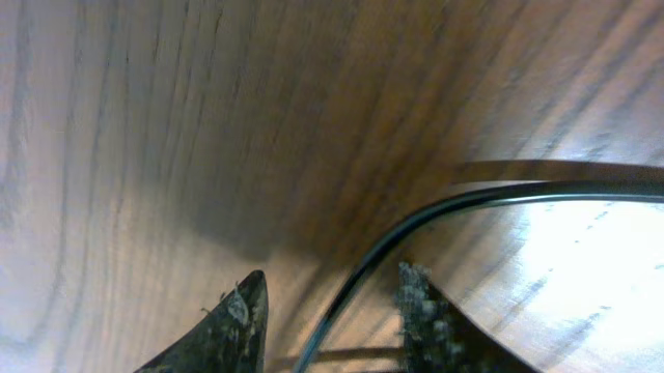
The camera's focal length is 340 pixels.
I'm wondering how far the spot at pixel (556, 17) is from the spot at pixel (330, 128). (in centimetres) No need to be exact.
Roughly 5 cm in a straight line.

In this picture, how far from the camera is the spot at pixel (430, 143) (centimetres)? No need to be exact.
Roughly 8 cm from the viewpoint.

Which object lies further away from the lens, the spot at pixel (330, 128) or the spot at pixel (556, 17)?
The spot at pixel (330, 128) is further.

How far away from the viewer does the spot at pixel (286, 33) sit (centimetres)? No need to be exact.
Around 8 cm.

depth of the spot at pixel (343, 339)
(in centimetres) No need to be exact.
The spot at pixel (343, 339) sits about 11 cm away.

